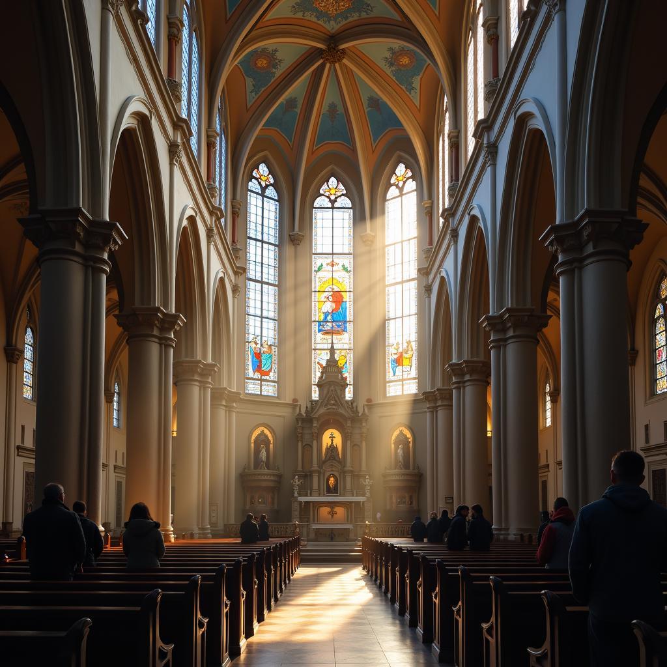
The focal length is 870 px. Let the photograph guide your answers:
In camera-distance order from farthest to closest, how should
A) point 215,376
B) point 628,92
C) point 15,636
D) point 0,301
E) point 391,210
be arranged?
1. point 391,210
2. point 215,376
3. point 0,301
4. point 628,92
5. point 15,636

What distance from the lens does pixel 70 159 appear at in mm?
13461

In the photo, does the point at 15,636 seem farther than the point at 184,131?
No

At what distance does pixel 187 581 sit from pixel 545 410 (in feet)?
99.8

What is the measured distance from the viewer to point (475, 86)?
24.8 meters

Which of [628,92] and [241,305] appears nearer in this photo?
[628,92]

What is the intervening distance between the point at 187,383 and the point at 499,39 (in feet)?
43.3

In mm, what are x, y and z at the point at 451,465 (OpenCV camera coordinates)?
(4102, 4577, 30297)

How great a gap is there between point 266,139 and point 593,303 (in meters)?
27.1

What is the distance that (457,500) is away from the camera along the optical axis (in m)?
27.0

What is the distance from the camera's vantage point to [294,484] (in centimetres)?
3531

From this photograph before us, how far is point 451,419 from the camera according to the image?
1214 inches

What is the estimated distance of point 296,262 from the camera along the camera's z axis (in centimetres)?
3950

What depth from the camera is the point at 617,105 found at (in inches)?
531

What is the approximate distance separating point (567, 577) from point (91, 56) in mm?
10568

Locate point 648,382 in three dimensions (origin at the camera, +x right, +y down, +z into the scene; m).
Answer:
(9.17, 1.43, 25.42)

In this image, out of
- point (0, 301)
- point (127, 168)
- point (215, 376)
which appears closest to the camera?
point (127, 168)

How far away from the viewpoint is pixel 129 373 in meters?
19.5

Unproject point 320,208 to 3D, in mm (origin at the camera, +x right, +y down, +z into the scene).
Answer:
(-588, -5803, 40406)

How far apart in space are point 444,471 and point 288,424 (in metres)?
9.19

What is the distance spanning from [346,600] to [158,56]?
12.8 metres

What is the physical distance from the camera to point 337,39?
109 feet
